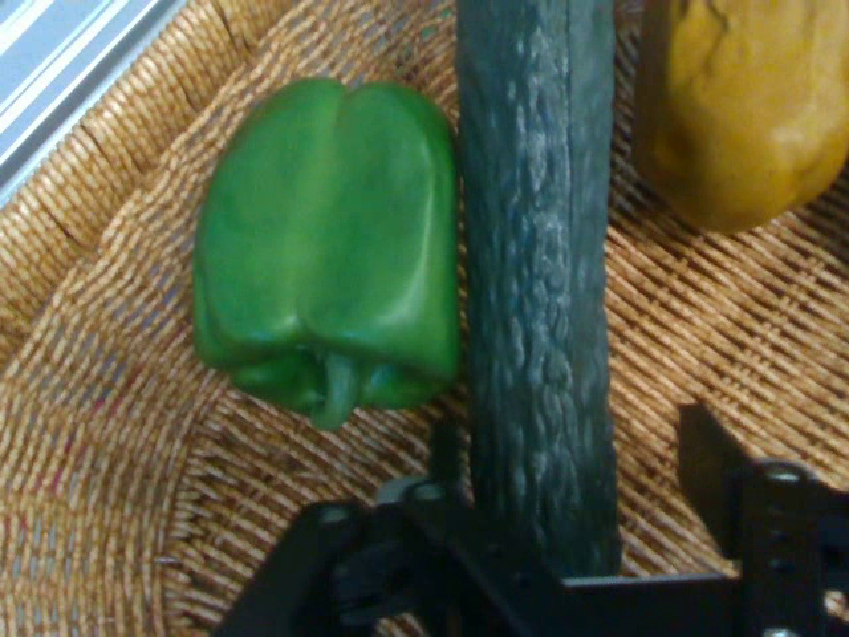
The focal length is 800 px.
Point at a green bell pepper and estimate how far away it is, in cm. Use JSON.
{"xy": [333, 252], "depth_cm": 18.7}
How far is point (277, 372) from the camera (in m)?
0.204
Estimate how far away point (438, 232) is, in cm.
19.0
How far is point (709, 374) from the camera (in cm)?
23.1
